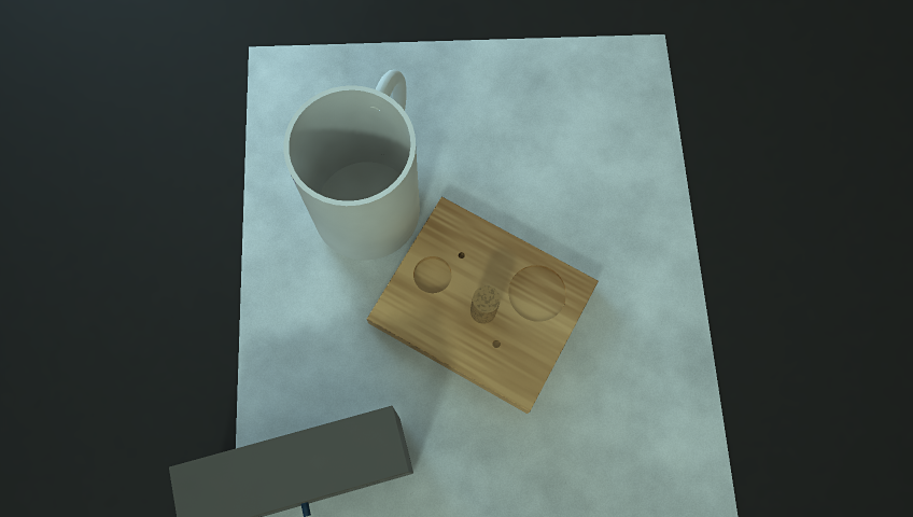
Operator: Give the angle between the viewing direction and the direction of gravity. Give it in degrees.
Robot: 17
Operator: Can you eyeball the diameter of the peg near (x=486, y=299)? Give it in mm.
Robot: 17
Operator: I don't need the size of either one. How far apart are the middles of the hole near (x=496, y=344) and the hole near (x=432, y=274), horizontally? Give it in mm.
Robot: 64
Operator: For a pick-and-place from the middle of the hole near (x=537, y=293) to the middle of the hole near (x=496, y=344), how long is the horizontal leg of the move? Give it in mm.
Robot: 45
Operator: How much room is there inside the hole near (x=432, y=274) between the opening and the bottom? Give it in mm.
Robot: 6
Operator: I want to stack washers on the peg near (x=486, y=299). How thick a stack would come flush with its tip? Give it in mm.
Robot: 34
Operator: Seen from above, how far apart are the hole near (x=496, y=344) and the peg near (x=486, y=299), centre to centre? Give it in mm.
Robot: 24
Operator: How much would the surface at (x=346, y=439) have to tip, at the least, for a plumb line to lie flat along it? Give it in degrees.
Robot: 90
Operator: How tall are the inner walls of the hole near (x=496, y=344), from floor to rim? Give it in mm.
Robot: 3
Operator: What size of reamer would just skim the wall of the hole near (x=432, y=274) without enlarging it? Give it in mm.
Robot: 26
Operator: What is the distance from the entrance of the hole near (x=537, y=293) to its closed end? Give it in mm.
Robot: 3
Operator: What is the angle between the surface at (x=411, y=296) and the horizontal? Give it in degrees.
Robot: 0
